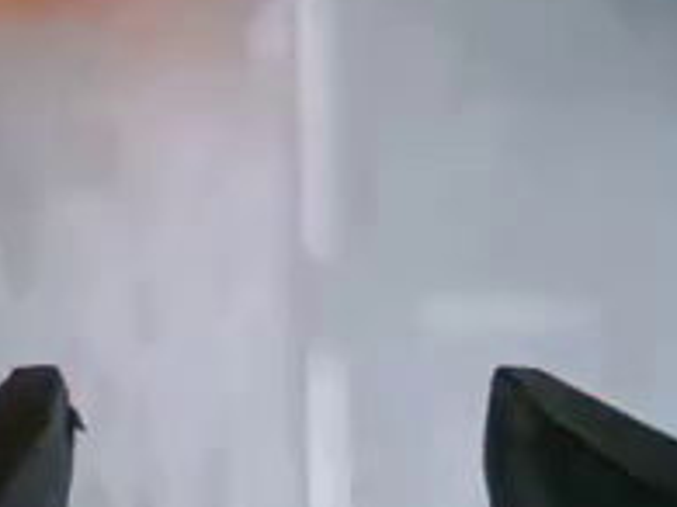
**Depth estimate for the point at (x=15, y=126), please. Use millimeters. Leave out the unit.**
285

**Say the depth of the point at (x=206, y=43). Use millimeters. Leave out the unit.**
302

**Which lies at the greater depth: the point at (x=602, y=241) or the point at (x=1, y=338)?**
point at (x=602, y=241)

**The point at (x=498, y=217) — depth in millimeters? Leave out the unit.**
310

**Along the viewing direction, how far away is the point at (x=230, y=248) in millimeters? Leave out the unit.**
290

**Give the depth of the point at (x=216, y=449) relative to the camera. Use millimeters. Leave out the unit.**
278

**What's the spatial distance between the point at (x=206, y=43) and the point at (x=15, y=126) in millimeters? Leave out the unit.**
57

